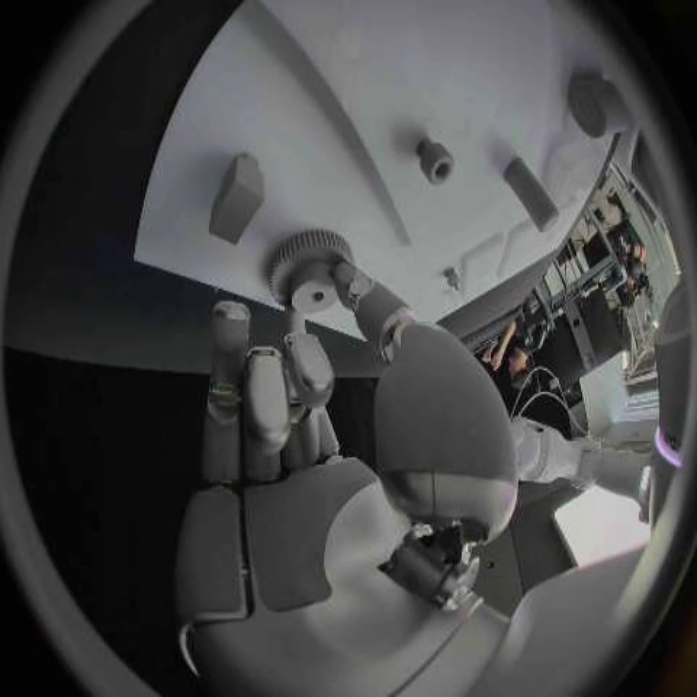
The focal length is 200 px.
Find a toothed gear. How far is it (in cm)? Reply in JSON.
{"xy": [305, 247], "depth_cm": 10.0}
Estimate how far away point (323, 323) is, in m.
0.211
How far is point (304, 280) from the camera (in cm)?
10.8
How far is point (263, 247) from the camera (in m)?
0.104
